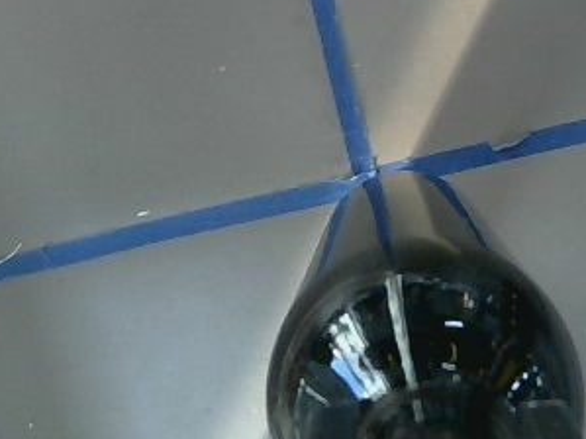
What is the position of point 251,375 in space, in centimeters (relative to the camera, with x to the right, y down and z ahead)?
(-1.7, 6.7, 40.5)

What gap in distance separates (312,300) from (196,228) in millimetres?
197

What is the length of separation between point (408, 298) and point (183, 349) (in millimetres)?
231

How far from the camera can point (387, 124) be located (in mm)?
375

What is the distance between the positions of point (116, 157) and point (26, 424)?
0.126m

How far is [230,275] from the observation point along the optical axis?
39.7 centimetres

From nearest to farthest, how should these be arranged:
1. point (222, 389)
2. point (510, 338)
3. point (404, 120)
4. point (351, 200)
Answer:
point (510, 338), point (351, 200), point (404, 120), point (222, 389)

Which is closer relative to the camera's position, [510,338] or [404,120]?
[510,338]

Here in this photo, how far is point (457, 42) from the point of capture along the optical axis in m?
0.365

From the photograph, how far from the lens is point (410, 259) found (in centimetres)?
19.9

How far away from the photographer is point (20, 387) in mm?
419

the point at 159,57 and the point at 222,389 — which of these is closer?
the point at 159,57

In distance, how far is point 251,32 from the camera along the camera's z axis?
1.227 ft

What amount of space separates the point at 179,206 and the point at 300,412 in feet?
0.685

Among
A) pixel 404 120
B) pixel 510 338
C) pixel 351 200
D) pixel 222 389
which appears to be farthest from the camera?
pixel 222 389

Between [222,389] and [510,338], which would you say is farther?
[222,389]

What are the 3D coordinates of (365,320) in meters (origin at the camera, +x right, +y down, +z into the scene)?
(0.015, 0.021, 0.190)

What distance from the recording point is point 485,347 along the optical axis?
0.609ft

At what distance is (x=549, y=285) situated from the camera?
38.1 cm

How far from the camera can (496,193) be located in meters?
0.376

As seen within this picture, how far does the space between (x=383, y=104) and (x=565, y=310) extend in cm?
11.7

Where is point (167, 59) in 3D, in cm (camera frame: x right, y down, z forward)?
(-5.2, -6.7, 38.1)

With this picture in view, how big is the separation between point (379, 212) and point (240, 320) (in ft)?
0.472
